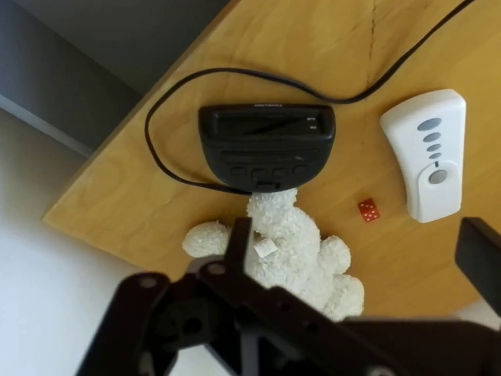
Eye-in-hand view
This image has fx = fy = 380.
Depth estimate for the table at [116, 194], please. [inches] Answer in a sentence.
It's roughly 13.1 inches from the lens.
Estimate the clock's real width, not how big it looks in the image. [inches] Answer in a sentence.
I'd estimate 3.6 inches.
